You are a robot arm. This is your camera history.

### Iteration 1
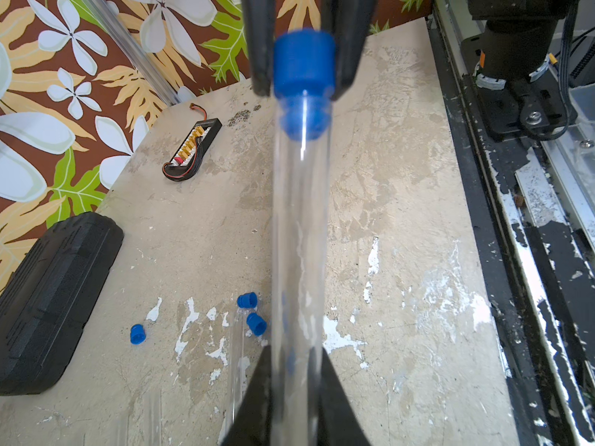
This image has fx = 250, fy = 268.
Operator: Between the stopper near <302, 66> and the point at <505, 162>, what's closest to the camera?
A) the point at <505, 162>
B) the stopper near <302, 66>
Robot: B) the stopper near <302, 66>

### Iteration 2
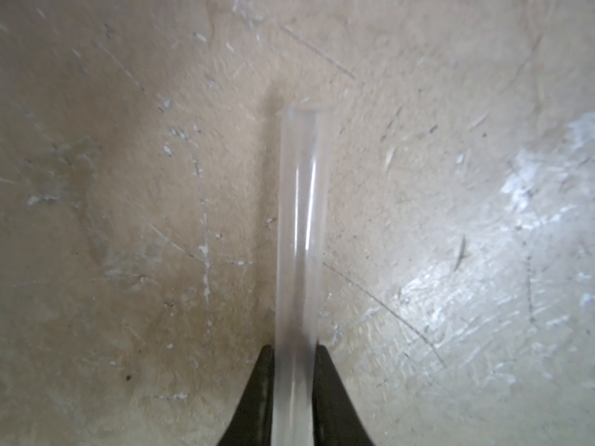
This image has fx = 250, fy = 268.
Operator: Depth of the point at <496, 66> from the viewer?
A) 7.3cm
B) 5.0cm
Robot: A) 7.3cm
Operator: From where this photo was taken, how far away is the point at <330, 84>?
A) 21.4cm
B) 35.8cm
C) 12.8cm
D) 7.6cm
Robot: D) 7.6cm
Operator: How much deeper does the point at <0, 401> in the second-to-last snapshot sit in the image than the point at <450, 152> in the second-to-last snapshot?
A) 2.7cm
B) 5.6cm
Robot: B) 5.6cm
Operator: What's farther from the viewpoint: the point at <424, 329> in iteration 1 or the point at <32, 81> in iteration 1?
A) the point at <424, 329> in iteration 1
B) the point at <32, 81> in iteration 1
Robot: B) the point at <32, 81> in iteration 1
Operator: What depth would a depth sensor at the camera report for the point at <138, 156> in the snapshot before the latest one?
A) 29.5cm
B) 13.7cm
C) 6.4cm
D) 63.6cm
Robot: D) 63.6cm
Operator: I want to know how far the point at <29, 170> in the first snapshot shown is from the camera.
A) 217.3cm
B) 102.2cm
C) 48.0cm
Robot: C) 48.0cm
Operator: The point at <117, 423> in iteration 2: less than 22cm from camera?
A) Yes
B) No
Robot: A) Yes
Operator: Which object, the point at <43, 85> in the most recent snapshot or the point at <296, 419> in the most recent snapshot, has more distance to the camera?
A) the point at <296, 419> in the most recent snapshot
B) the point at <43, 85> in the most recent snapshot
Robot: A) the point at <296, 419> in the most recent snapshot
